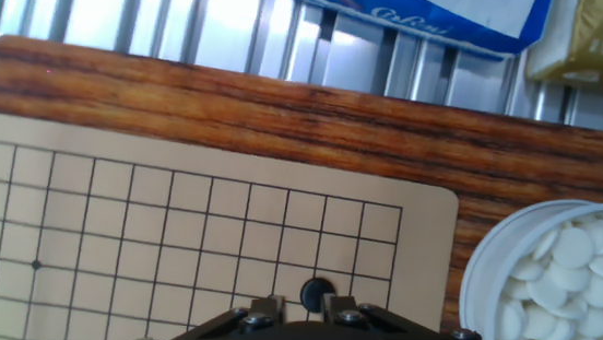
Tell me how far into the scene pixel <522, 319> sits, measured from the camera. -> 10.2 inches
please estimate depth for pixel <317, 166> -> 11.9 inches
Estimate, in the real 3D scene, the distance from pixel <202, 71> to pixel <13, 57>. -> 4.4 inches
